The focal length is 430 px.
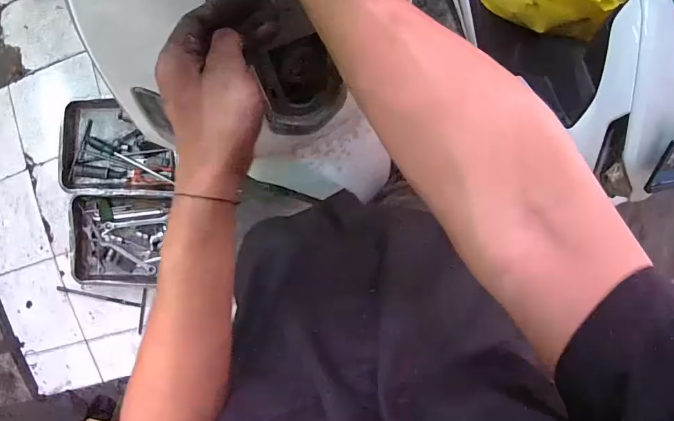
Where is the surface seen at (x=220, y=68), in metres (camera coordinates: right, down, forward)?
(-0.069, -0.091, 0.251)

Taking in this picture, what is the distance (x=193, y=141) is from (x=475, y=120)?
0.164 m

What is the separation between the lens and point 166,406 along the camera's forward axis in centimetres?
26.3

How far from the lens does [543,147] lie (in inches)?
7.28

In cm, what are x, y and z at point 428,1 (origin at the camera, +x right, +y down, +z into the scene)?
(35.0, -72.0, 132.5)

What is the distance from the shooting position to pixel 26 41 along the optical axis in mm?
992

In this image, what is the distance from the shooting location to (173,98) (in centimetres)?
25.0

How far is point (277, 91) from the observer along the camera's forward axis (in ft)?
1.595

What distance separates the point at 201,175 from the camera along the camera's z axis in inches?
9.92

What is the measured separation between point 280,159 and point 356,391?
530mm

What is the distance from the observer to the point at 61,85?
1.025 metres

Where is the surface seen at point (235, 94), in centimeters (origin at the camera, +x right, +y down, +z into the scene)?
(-6.0, -7.3, 25.0)

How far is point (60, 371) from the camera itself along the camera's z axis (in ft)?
3.655

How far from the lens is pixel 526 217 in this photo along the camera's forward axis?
18.3 cm

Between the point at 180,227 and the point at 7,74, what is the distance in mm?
1248
